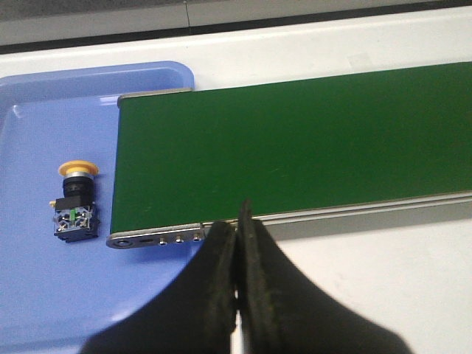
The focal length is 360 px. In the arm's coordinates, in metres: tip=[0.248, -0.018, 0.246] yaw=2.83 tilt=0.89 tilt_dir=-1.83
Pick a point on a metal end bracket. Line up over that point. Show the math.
Metal end bracket: pixel (156, 237)
Where the gripper would land: (242, 337)
Error right in the image: about -0.072 m
Error up in the image: about 0.067 m
Image right, in the arm's axes = (cos(yaw), sin(yaw)) = (cos(2.83), sin(2.83)) = (-0.952, 0.307)
Image up, in the arm's axes = (-sin(yaw), cos(yaw)) = (-0.307, -0.952)
Move = error right * image right + error up * image up = -0.072 * (-0.952, 0.307) + 0.067 * (-0.307, -0.952) = (0.048, -0.086) m
Target = tip + move = (0.248, -0.018) + (0.048, -0.086) = (0.296, -0.104) m
Length of the move = sqrt(0.048^2 + (-0.086)^2) = 0.098 m
Lined up before the move (within 0.02 m)? 0.098 >= 0.02, so no
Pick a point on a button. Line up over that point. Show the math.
Button: pixel (74, 201)
Where the gripper would land: (242, 337)
Error right in the image: about -0.164 m
Error up in the image: about 0.115 m
Image right, in the arm's axes = (cos(yaw), sin(yaw)) = (cos(2.83), sin(2.83)) = (-0.952, 0.307)
Image up, in the arm's axes = (-sin(yaw), cos(yaw)) = (-0.307, -0.952)
Move = error right * image right + error up * image up = -0.164 * (-0.952, 0.307) + 0.115 * (-0.307, -0.952) = (0.121, -0.160) m
Target = tip + move = (0.248, -0.018) + (0.121, -0.160) = (0.369, -0.178) m
Length of the move = sqrt(0.121^2 + (-0.160)^2) = 0.201 m
Lined up before the move (within 0.02 m)? 0.201 >= 0.02, so no
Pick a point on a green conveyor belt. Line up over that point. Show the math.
Green conveyor belt: pixel (295, 141)
Where the gripper would land: (242, 337)
Error right in the image: about 0.048 m
Error up in the image: about 0.160 m
Image right, in the arm's axes = (cos(yaw), sin(yaw)) = (cos(2.83), sin(2.83)) = (-0.952, 0.307)
Image up, in the arm's axes = (-sin(yaw), cos(yaw)) = (-0.307, -0.952)
Move = error right * image right + error up * image up = 0.048 * (-0.952, 0.307) + 0.160 * (-0.307, -0.952) = (-0.095, -0.138) m
Target = tip + move = (0.248, -0.018) + (-0.095, -0.138) = (0.153, -0.156) m
Length of the move = sqrt((-0.095)^2 + (-0.138)^2) = 0.168 m
Lined up before the move (within 0.02 m)? 0.168 >= 0.02, so no
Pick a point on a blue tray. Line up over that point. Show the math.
Blue tray: pixel (44, 119)
Where the gripper would land: (242, 337)
Error right in the image: about -0.244 m
Error up in the image: about 0.239 m
Image right, in the arm's axes = (cos(yaw), sin(yaw)) = (cos(2.83), sin(2.83)) = (-0.952, 0.307)
Image up, in the arm's axes = (-sin(yaw), cos(yaw)) = (-0.307, -0.952)
Move = error right * image right + error up * image up = -0.244 * (-0.952, 0.307) + 0.239 * (-0.307, -0.952) = (0.159, -0.302) m
Target = tip + move = (0.248, -0.018) + (0.159, -0.302) = (0.407, -0.320) m
Length of the move = sqrt(0.159^2 + (-0.302)^2) = 0.341 m
Lined up before the move (within 0.02 m)? 0.341 >= 0.02, so no
